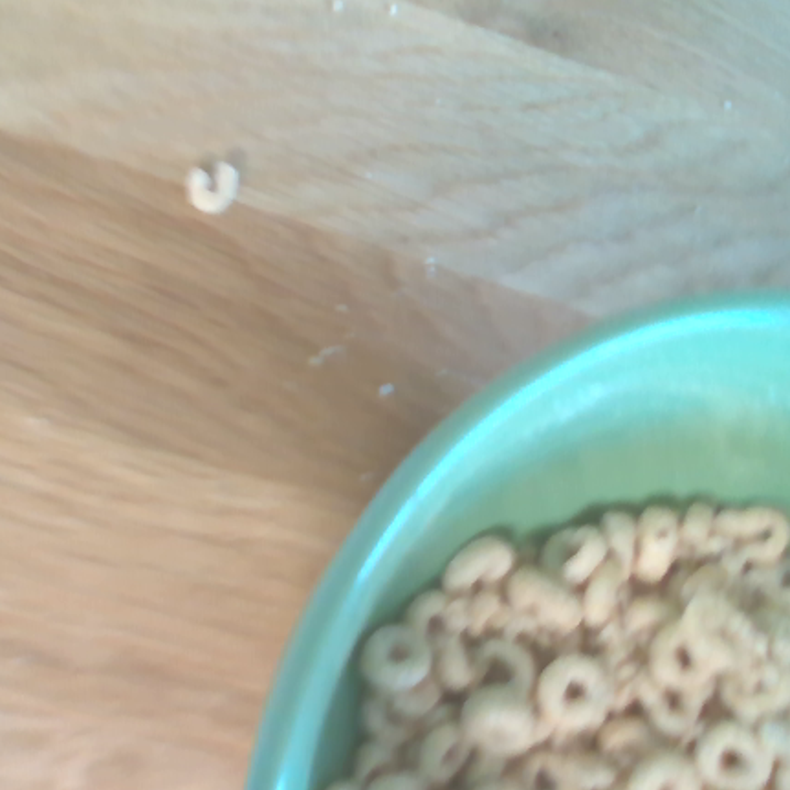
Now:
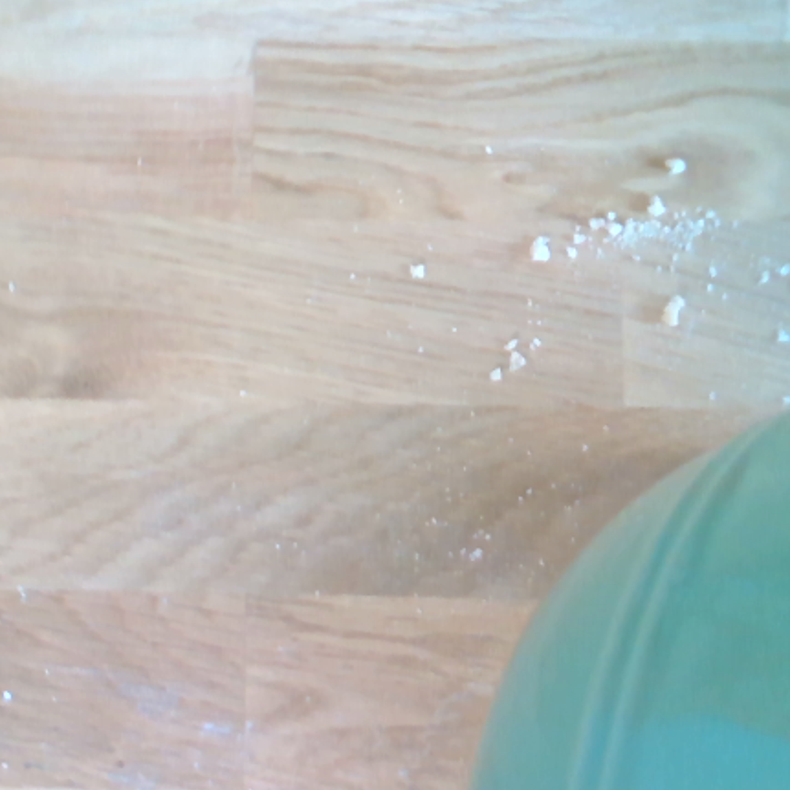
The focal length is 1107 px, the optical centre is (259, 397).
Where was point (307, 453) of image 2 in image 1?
[779, 199]
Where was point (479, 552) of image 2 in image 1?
out of view
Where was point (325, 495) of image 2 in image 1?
[789, 254]
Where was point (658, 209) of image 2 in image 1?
out of view
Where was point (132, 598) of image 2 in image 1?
[557, 311]
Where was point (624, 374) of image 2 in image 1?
out of view
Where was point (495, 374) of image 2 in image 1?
out of view
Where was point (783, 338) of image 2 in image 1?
out of view
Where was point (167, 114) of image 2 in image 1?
out of view
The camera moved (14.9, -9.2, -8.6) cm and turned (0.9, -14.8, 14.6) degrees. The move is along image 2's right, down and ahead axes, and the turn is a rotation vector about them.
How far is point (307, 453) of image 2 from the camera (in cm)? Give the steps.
Same point in image 1: (779, 199)
Lens distortion: small
With the camera's turn undone = (779, 199) rotated by (-0.9, 14.8, -14.6) degrees = (1097, -1)
Disparity in x = 1097 − 307 = 790 px
Pixels from centre = 1097 − 259 = 838 px
Depth = (focal length × move right − pixels from centre × move ahead) ÷ disparity = (1107 × 14.9 − 838 × (-8.6)) ÷ 790 = (16494.3 − (-7206.8)) ÷ 790 = 23701.1 ÷ 790 = 30.0 cm
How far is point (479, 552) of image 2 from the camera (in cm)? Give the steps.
Same point in image 1: out of view, so can't triangulate
Depth ≈ 29.8 cm
